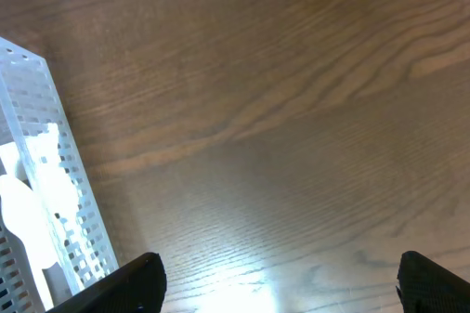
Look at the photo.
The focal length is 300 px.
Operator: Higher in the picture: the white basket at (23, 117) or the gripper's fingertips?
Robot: the white basket at (23, 117)
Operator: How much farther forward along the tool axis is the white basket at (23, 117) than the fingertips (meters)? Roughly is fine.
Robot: 0.20 m
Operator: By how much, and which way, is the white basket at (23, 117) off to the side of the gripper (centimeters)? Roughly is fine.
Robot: 23 cm left
